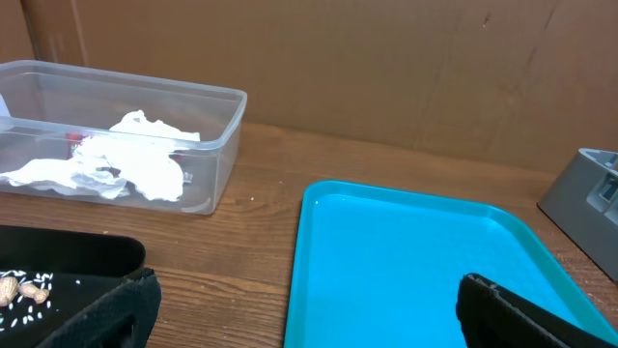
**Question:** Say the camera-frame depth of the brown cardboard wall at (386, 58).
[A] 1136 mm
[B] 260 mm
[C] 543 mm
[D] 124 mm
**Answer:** C

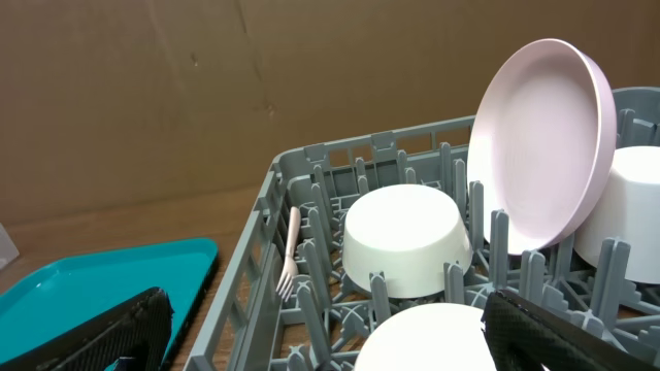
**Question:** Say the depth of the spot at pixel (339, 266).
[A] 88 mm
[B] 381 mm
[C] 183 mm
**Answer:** B

